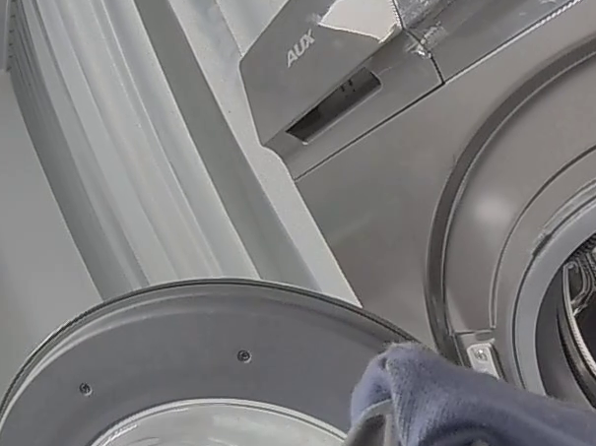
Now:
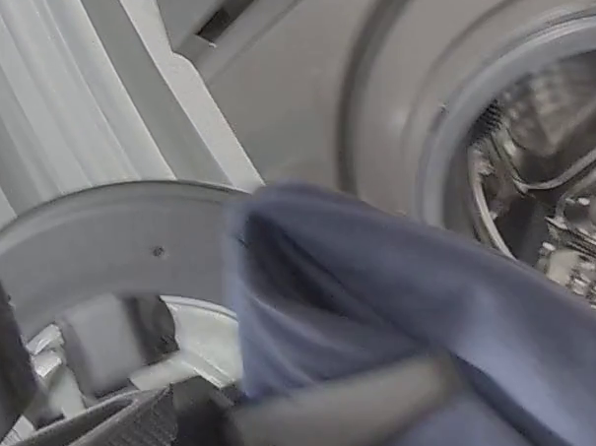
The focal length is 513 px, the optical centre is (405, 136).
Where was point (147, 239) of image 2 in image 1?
[232, 343]
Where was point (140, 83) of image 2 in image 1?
[217, 149]
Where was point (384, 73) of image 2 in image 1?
[483, 191]
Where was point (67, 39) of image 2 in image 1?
[147, 101]
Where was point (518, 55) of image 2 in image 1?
out of view
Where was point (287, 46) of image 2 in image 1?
[382, 156]
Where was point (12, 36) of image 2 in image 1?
[93, 92]
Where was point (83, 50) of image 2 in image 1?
[162, 113]
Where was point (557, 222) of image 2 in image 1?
out of view
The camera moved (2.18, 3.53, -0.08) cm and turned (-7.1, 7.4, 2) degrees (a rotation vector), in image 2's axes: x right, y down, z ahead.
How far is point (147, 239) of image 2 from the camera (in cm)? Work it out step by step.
In image 1: (232, 343)
Lens distortion: too large to triangulate
Depth by eye ~ 33.9 cm
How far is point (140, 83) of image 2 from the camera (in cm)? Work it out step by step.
In image 1: (217, 149)
Lens distortion: too large to triangulate
Depth by eye ~ 128.7 cm
